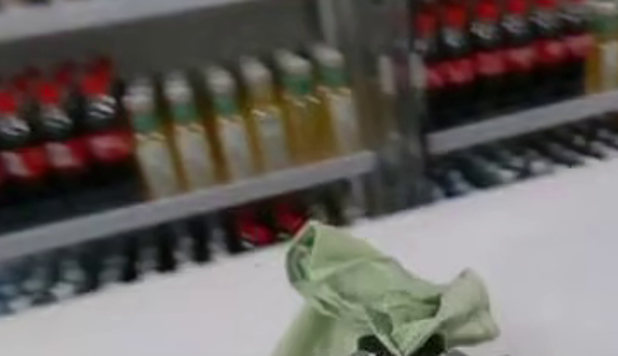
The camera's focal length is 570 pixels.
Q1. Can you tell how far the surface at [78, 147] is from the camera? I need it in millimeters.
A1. I'd say 1033 millimeters.

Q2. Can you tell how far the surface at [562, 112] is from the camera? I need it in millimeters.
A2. I'd say 1193 millimeters.

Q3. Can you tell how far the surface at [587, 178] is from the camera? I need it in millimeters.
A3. I'd say 664 millimeters.

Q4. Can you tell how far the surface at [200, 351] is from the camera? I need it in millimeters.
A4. I'd say 486 millimeters.

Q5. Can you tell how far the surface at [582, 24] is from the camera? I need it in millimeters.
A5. I'd say 1174 millimeters.

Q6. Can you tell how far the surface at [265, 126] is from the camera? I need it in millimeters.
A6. I'd say 1091 millimeters.

